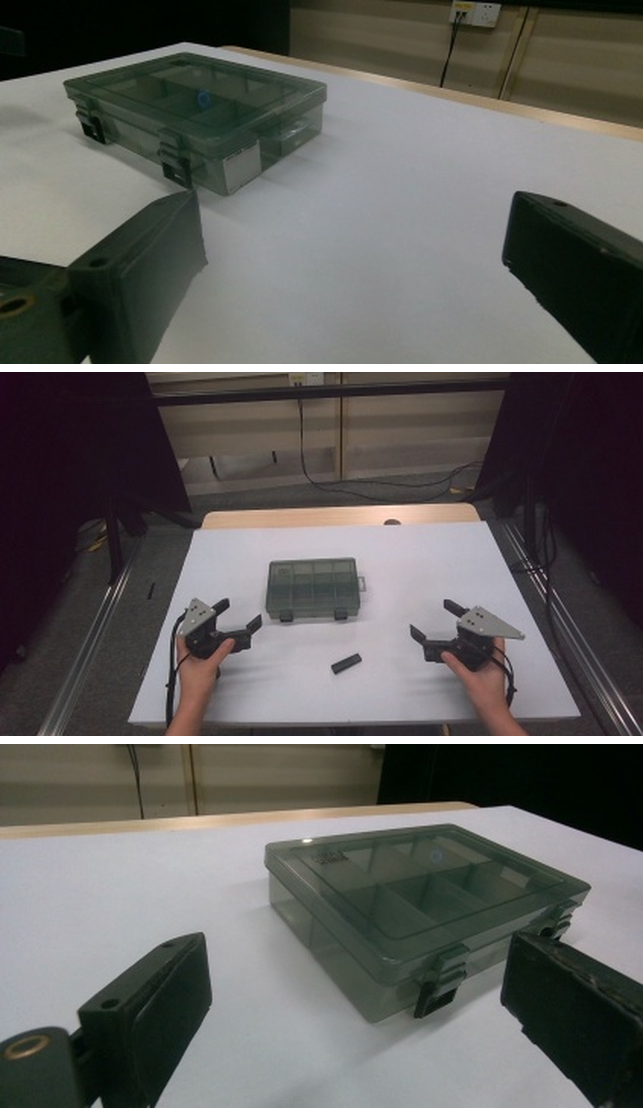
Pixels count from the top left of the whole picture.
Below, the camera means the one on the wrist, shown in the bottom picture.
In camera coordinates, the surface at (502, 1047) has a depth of seventeen centimetres.
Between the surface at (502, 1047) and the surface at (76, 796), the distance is one hundred forty-four centimetres.
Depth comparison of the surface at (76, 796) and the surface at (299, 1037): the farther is the surface at (76, 796).
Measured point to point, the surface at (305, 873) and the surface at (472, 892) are fifteen centimetres apart.
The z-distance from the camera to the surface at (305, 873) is twenty centimetres.
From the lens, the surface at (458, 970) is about seventeen centimetres away.
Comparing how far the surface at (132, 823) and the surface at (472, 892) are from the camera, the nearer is the surface at (472, 892).
